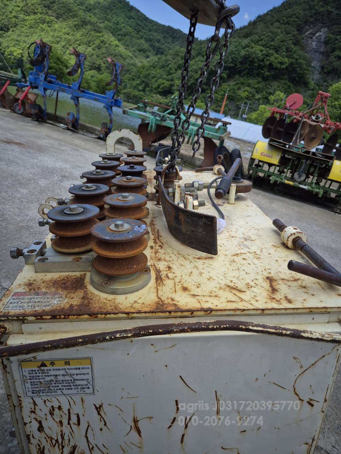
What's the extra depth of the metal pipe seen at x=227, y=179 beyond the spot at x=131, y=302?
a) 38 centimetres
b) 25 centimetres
a) 38 centimetres
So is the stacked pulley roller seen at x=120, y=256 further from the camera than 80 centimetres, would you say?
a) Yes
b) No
b) No
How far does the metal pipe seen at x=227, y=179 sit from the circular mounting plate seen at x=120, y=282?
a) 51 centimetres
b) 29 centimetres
a) 51 centimetres
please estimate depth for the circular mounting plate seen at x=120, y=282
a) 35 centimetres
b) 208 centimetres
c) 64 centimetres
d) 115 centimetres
c) 64 centimetres
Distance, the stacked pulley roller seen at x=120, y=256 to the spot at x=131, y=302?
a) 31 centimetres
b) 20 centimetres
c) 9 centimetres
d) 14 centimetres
c) 9 centimetres
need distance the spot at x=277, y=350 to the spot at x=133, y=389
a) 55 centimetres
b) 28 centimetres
b) 28 centimetres
